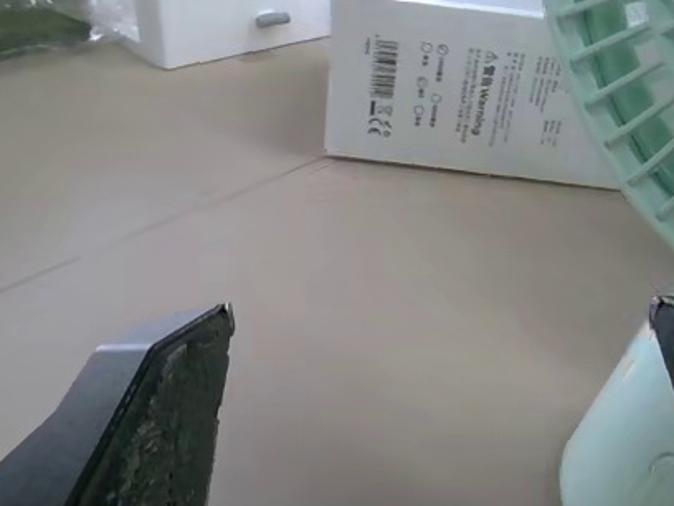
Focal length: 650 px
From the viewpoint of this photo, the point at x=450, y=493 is 7.1 inches away.
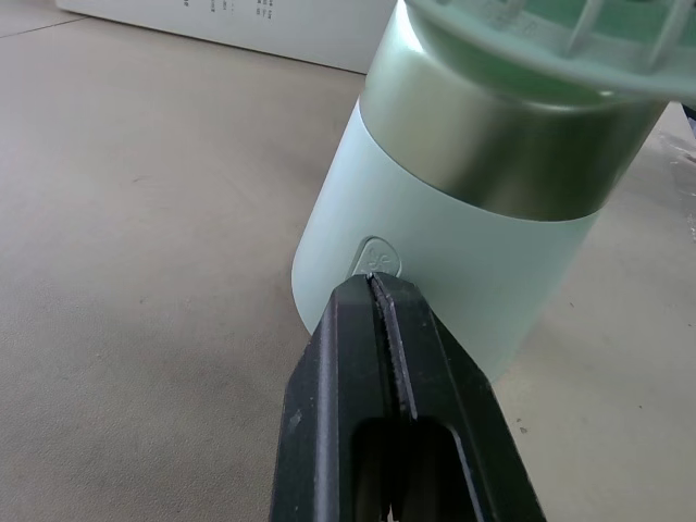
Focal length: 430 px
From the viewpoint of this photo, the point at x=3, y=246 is 4.7 inches away.
